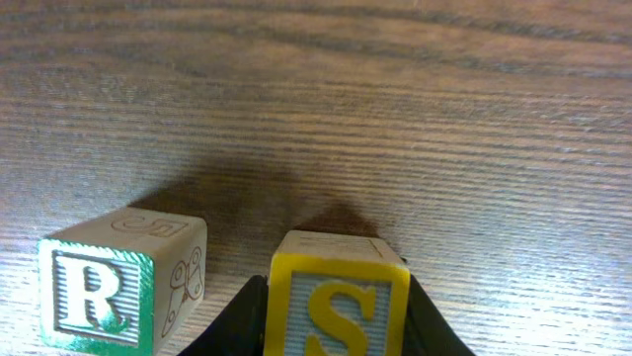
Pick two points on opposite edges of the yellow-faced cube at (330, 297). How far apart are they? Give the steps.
Actual size ≈ 3.0 cm
Endpoints: (270, 292), (406, 304)
Apparent size = sqrt((406 - 270)^2 + (304 - 292)^2) = 137 px
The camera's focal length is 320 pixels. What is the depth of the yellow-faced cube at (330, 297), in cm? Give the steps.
Distance = focal length * actual size / apparent size = 320 * 3.0 / 137 = 7.0 cm
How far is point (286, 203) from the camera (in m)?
0.10
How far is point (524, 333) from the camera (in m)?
0.10
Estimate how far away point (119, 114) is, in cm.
10.2
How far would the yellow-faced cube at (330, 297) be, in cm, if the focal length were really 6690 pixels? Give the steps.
Distance = focal length * actual size / apparent size = 6690 * 3.0 / 137 = 146.5 cm
